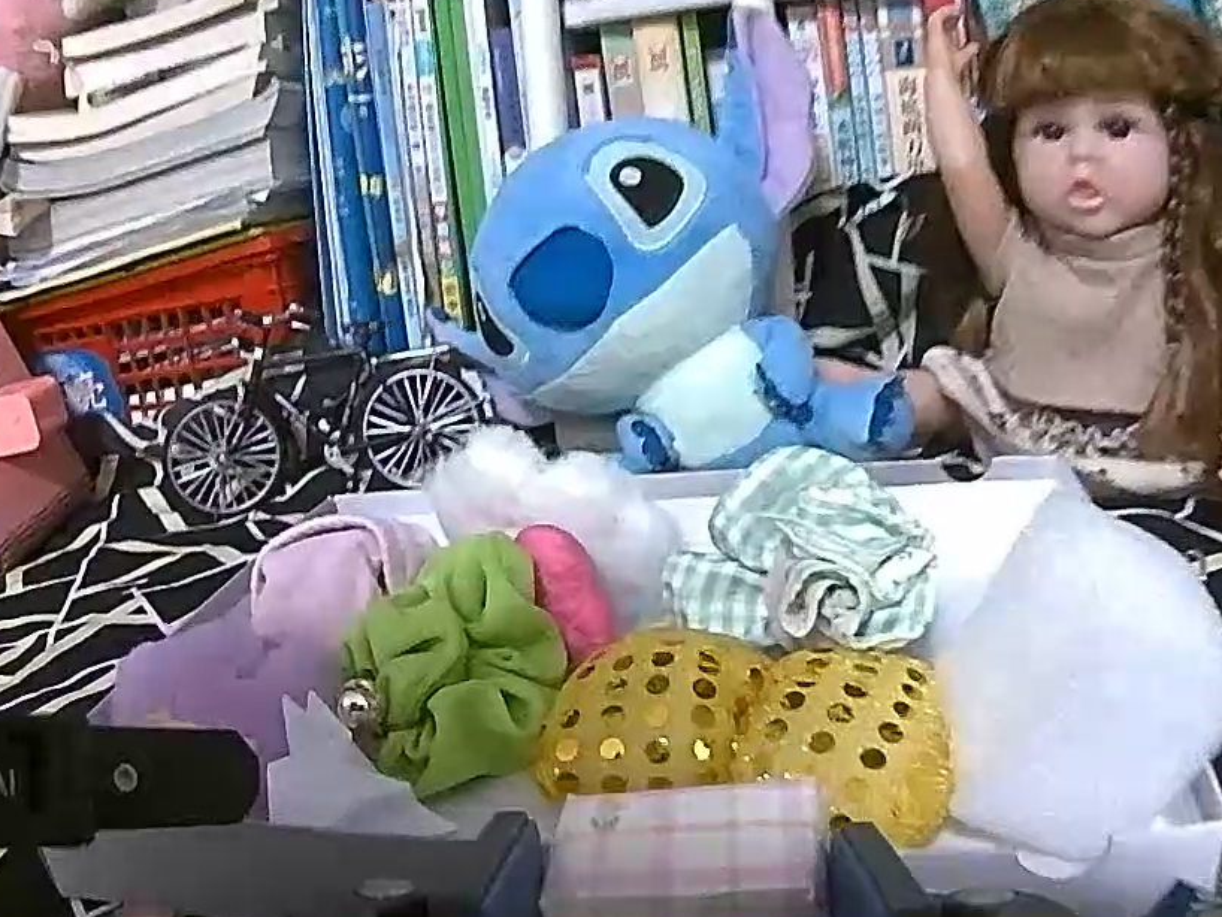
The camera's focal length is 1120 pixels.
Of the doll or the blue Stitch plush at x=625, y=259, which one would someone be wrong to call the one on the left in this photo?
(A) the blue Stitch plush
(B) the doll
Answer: B
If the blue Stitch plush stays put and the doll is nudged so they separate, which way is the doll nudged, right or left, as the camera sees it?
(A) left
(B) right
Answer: B
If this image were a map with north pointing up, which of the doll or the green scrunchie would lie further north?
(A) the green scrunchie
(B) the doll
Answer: B
